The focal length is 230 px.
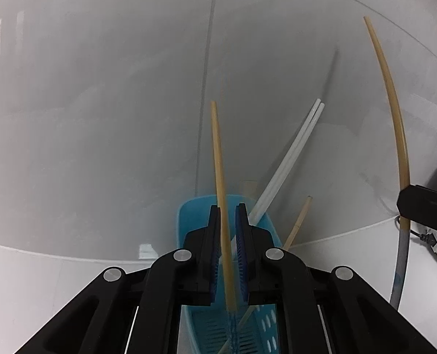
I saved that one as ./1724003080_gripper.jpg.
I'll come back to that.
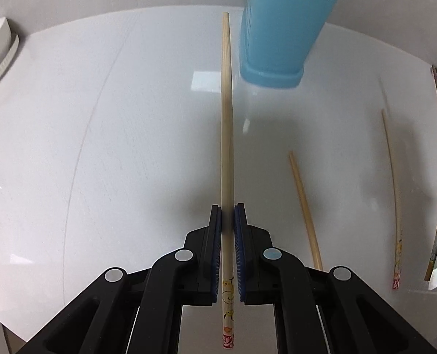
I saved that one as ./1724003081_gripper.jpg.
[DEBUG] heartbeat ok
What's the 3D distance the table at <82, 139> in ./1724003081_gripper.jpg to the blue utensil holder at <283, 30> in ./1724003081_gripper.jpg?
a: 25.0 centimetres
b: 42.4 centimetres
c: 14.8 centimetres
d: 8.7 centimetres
a: 25.0 centimetres
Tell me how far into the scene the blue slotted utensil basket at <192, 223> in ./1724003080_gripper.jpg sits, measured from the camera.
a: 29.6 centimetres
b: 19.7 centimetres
b: 19.7 centimetres
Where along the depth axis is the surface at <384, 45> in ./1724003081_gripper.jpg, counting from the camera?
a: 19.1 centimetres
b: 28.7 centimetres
b: 28.7 centimetres
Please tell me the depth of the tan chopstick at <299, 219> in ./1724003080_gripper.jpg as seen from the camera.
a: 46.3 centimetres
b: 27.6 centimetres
b: 27.6 centimetres
